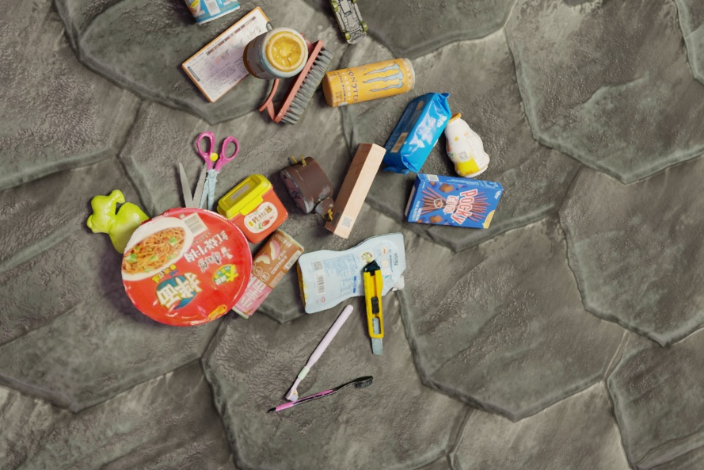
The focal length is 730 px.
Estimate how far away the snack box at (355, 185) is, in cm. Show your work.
Opposite edges: (374, 143), (335, 235)
Actual size parallel to the image plane ≈ 16.3 cm
Size in the image = √((374 − 335)² + (235 − 143)²) = 100 px
Distance from the camera = focal length × actual size ÷ size in the image = 730 × 16.3 ÷ 100 = 119.0 cm
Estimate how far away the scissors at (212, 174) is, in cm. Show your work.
Opposite edges: (209, 131), (209, 210)
Actual size parallel to the image plane ≈ 12.6 cm
Size in the image = 210 − 131 = 79 px
Distance from the camera = focal length × actual size ÷ size in the image = 730 × 12.6 ÷ 79 = 116.4 cm
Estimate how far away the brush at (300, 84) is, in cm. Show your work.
Opposite edges: (320, 40), (275, 122)
Actual size parallel to the image plane ≈ 14.9 cm
Size in the image = √((320 − 275)² + (122 − 40)²) = 94 px
Distance from the camera = focal length × actual size ÷ size in the image = 730 × 14.9 ÷ 94 = 115.7 cm
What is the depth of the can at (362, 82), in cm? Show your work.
Opposite edges: (323, 90), (414, 73)
Actual size parallel to the image plane ≈ 15.3 cm
Size in the image = √((414 − 323)² + (90 − 73)²) = 93 px
Distance from the camera = focal length × actual size ÷ size in the image = 730 × 15.3 ÷ 93 = 120.1 cm
